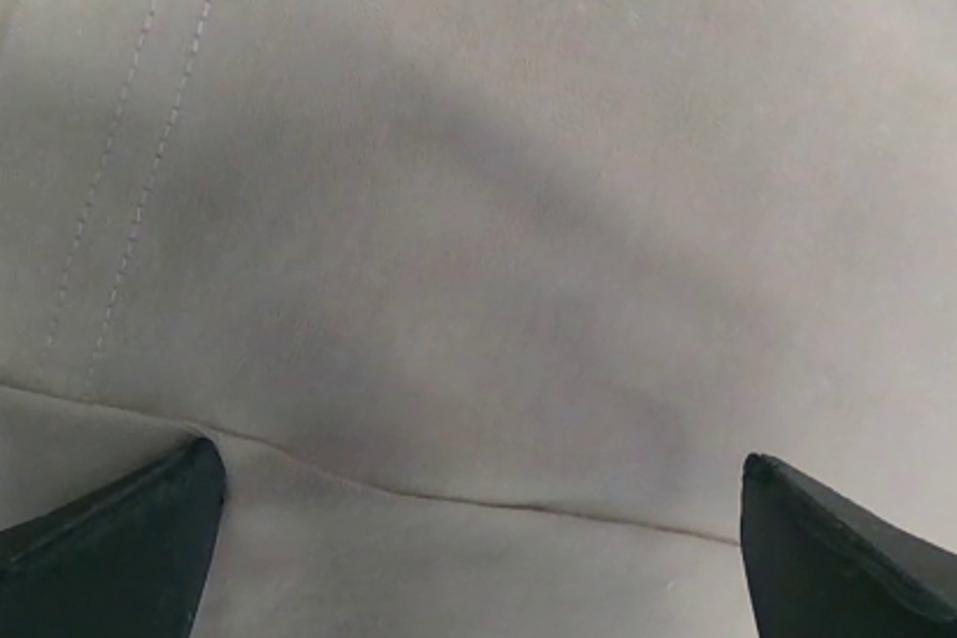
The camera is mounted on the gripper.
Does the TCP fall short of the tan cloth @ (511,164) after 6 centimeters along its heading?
no

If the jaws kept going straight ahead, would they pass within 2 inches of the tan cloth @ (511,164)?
yes

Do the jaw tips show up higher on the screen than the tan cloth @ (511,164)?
no

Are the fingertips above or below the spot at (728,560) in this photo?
above

